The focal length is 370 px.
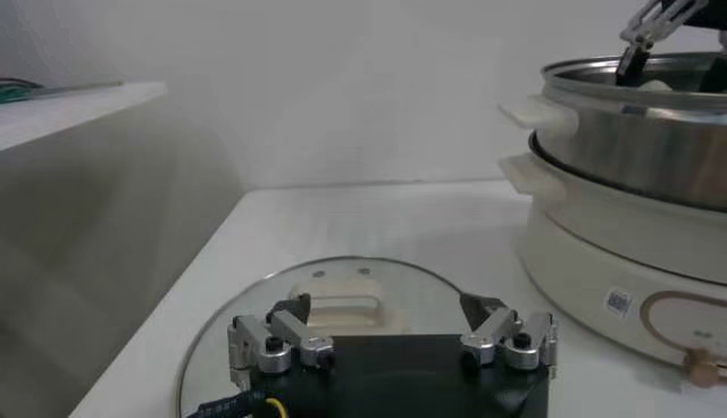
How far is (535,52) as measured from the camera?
590 millimetres

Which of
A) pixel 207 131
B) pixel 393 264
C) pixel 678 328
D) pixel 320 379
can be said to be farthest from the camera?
pixel 207 131

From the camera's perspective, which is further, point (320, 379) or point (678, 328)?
point (678, 328)

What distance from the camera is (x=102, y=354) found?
0.90 meters

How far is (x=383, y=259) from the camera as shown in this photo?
1.527 feet

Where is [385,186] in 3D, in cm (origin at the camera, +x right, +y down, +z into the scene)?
(3.4, -4.7, 68.1)

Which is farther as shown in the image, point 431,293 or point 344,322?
point 431,293

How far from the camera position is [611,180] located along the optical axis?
0.28 metres

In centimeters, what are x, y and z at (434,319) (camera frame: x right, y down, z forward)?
(6.7, 10.7, 37.2)

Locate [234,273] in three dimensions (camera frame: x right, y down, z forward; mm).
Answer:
(-167, 76, 471)

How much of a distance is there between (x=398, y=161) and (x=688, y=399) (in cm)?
49.3

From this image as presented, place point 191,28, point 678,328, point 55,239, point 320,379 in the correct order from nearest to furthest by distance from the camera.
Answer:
point 320,379, point 678,328, point 191,28, point 55,239

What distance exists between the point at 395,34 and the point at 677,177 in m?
0.45

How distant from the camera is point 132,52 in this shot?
600mm

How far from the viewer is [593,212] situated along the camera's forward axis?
1.005ft

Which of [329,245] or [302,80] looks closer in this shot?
[329,245]

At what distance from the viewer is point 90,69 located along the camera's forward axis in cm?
61.3

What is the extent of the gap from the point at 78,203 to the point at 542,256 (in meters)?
0.82

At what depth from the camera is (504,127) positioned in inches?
25.31

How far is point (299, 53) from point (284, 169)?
0.661ft

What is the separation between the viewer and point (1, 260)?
776 mm

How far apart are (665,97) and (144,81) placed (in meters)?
0.69
